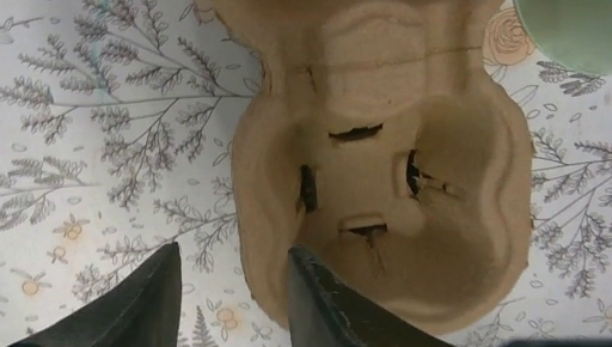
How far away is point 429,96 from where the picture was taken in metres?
0.187

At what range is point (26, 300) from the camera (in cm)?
26.0

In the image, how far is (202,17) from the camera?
0.234m

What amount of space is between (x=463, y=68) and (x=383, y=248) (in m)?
0.083

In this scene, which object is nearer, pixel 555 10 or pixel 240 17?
pixel 240 17

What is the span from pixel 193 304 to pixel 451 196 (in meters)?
0.147

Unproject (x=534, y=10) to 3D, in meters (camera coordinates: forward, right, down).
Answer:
(0.242, 0.098, -0.071)

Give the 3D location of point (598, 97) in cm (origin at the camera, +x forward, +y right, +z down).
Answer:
(27.2, 14.0, -3.7)

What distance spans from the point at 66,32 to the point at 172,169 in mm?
81

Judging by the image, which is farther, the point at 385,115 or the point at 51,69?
the point at 51,69

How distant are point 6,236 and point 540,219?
0.917 feet

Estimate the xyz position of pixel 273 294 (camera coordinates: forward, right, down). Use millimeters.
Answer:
(195, -13, 46)

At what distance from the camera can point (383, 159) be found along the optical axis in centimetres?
22.2

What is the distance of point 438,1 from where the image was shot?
17.8 centimetres

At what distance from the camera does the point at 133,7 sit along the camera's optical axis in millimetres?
229

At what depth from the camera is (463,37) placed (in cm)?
18.0

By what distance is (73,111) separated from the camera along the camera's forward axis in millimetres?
237

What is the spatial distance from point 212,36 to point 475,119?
0.121 m

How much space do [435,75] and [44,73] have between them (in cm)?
17.3

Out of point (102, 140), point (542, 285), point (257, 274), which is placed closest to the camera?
point (257, 274)

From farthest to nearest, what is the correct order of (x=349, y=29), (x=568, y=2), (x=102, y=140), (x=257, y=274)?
(x=102, y=140), (x=568, y=2), (x=257, y=274), (x=349, y=29)

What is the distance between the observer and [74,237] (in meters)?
0.254

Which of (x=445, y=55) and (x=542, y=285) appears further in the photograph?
(x=542, y=285)
